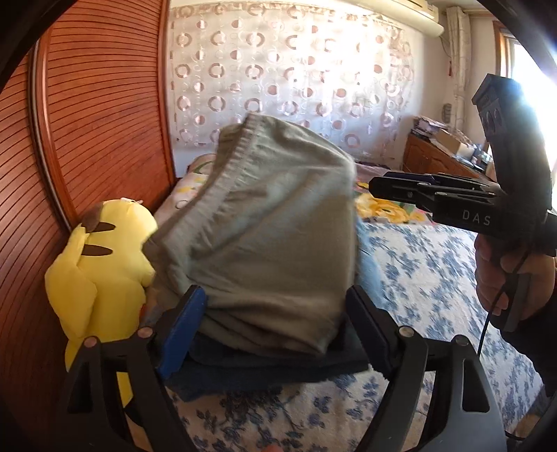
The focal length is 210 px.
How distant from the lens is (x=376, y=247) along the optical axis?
1.010 feet

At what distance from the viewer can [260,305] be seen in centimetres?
10.9

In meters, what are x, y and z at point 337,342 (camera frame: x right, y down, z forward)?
(0.035, 0.065, 0.108)

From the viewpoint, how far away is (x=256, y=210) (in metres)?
0.139

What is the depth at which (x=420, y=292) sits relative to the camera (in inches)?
9.44

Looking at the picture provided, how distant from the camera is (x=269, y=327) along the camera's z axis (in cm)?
10.7

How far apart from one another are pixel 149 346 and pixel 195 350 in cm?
6.2

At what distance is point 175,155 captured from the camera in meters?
1.860

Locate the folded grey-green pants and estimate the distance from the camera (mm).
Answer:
(275, 222), 134 mm

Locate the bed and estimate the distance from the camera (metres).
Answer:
(435, 278), 0.257 metres

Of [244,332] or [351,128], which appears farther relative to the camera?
[351,128]

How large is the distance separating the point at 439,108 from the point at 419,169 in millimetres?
841

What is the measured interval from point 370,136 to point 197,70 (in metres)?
1.707

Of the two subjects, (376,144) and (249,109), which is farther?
(376,144)

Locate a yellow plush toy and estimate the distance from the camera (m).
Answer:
(104,264), 0.335 m

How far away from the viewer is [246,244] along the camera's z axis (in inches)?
4.89

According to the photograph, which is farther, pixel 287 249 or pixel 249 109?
pixel 249 109

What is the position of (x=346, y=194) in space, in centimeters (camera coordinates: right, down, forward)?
(5.4, -2.8, 15.8)

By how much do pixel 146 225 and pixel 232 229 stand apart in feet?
1.439

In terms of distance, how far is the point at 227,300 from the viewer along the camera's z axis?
11.1 cm
